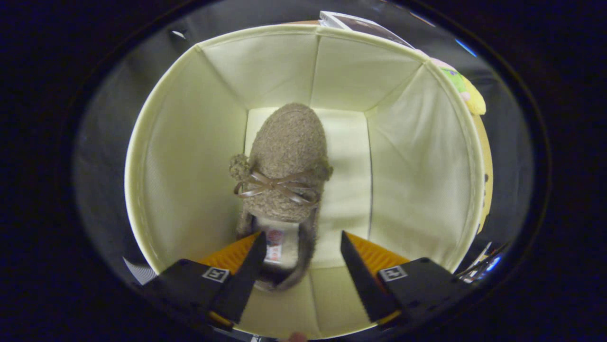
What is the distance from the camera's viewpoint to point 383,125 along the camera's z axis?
0.552ft

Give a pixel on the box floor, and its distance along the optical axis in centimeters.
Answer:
(348, 190), 21.1 centimeters

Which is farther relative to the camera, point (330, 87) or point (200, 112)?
point (330, 87)

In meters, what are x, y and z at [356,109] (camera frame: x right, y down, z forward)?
(0.071, -0.110, 0.196)

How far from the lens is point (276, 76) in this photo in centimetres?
12.3

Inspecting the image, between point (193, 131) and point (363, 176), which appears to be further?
point (363, 176)

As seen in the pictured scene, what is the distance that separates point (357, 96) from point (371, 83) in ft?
0.108

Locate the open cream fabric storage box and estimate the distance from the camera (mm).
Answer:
(189, 156), 97 mm

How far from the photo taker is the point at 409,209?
0.427 feet

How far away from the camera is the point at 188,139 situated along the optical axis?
3.62 inches

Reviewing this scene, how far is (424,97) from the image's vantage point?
0.092 metres

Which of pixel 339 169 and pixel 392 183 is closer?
pixel 392 183

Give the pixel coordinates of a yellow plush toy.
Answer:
(473, 97)

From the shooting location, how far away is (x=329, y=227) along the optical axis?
0.205 m

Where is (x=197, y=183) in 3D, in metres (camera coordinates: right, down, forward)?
(-0.093, 0.006, 0.108)

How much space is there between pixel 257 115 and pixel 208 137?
98 millimetres

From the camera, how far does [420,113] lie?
103 mm

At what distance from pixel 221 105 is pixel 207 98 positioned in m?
0.025

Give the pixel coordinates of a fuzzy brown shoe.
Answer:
[287, 161]

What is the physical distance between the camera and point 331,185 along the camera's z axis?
0.211 m

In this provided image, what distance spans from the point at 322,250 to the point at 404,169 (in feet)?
0.535
